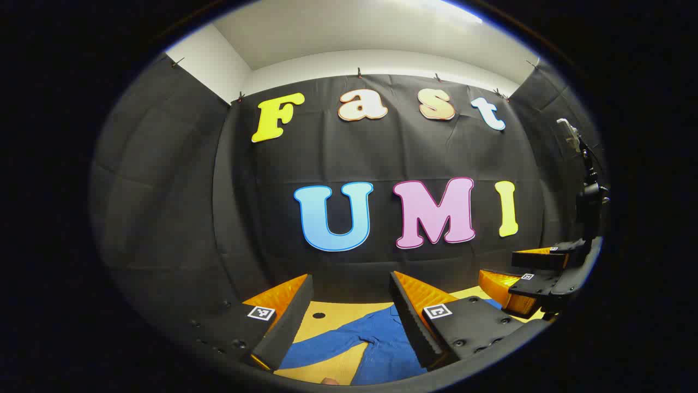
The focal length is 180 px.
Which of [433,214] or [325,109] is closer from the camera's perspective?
[433,214]

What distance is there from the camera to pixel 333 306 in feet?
2.17

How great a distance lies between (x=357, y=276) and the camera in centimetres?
69.1

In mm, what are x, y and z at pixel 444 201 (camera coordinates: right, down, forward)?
(403, 1, 649)

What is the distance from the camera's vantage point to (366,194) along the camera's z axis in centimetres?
70.5

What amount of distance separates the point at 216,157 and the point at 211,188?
0.639 ft

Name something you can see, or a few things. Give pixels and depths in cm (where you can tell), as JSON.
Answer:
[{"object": "table", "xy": [332, 319], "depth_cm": 54.4}, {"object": "garment", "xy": [384, 349]}]

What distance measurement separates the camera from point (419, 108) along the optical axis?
70.1cm

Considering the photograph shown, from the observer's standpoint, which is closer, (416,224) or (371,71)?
(416,224)

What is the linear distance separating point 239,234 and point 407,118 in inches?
40.38

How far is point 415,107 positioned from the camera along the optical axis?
27.62 inches

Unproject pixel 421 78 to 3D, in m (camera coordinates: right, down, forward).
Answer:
(0.442, -0.833, 0.726)

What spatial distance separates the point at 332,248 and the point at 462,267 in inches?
24.17

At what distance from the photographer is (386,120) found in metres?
0.72

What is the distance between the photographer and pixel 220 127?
28.52 inches

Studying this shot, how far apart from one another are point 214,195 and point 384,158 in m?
0.85

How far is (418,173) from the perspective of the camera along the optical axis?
68.0cm
